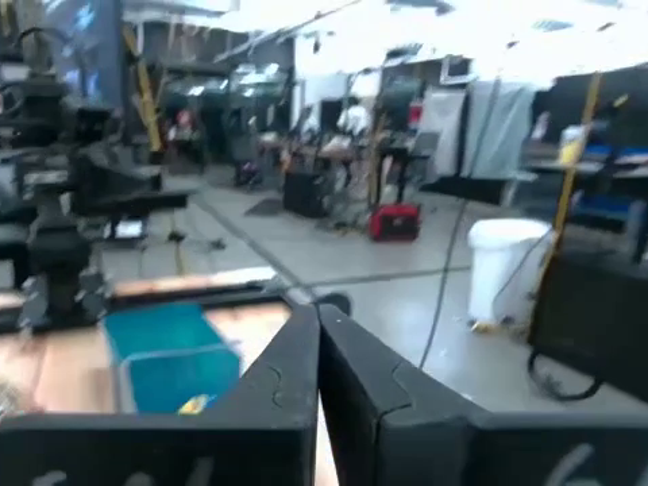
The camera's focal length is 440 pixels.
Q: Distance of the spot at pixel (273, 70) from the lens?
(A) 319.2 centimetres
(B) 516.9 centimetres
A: (B) 516.9 centimetres
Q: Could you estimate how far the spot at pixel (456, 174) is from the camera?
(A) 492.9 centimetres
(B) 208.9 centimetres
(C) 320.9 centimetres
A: (A) 492.9 centimetres
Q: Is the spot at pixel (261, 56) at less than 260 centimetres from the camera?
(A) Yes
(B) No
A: (B) No
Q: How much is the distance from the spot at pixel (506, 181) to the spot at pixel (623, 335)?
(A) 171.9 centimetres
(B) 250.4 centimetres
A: (B) 250.4 centimetres
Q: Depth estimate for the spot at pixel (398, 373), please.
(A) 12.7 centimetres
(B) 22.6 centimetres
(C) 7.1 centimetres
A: (C) 7.1 centimetres
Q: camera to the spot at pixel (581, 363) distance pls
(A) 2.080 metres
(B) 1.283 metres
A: (A) 2.080 metres
